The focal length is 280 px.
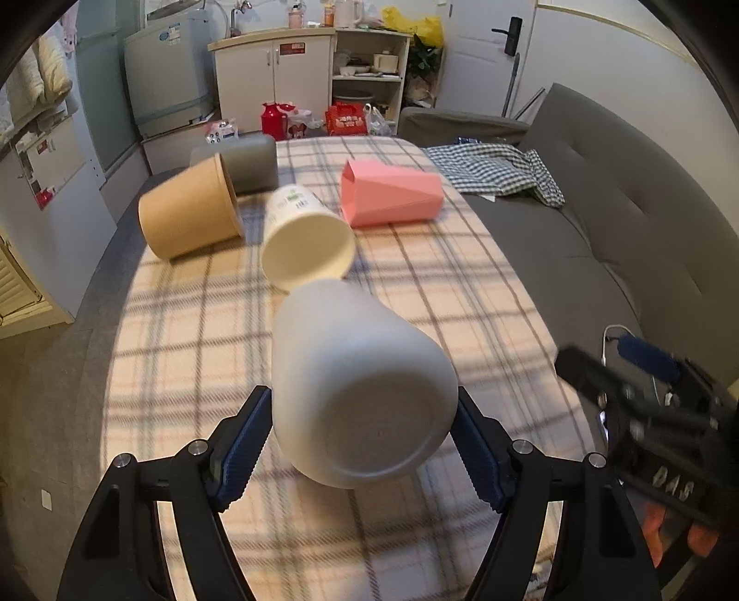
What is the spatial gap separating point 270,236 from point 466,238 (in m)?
0.211

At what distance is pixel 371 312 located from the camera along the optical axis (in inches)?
4.07

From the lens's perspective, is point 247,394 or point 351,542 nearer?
point 351,542

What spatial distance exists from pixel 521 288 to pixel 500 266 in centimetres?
3.3

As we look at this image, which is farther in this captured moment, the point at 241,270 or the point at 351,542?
the point at 241,270

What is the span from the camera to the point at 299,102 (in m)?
1.407

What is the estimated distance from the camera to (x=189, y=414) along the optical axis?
0.545 feet

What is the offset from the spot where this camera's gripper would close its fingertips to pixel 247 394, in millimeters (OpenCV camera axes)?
(-76, 19, 50)

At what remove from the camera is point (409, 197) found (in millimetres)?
258

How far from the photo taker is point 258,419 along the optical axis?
9.3 cm

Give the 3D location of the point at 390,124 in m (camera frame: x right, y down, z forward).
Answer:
(0.233, -1.379, 1.701)

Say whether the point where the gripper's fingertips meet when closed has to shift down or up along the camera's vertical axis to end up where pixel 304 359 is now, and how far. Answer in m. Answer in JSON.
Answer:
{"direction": "up", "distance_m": 0.021}

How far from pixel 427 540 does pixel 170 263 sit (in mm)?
324

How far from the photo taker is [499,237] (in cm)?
62.8

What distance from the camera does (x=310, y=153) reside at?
1.266 feet

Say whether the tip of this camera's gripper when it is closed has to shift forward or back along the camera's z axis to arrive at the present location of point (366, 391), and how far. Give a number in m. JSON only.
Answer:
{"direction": "back", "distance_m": 0.047}

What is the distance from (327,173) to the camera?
0.349m

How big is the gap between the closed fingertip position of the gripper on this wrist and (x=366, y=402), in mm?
47

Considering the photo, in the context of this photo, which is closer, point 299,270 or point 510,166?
point 299,270

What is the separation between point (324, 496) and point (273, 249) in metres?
0.168

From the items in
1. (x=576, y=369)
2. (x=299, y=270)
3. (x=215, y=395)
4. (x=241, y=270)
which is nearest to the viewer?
(x=576, y=369)

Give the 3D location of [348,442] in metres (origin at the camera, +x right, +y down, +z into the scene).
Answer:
(-0.004, 0.042, 0.088)

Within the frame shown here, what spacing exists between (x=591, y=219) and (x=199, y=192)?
102.2 centimetres

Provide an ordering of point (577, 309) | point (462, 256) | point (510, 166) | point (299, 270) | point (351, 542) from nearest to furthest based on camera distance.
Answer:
point (351, 542), point (299, 270), point (462, 256), point (577, 309), point (510, 166)

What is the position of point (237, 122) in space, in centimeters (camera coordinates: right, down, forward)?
(-78.8, -126.1, 141.4)

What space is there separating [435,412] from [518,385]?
145 millimetres

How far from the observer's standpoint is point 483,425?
0.083m
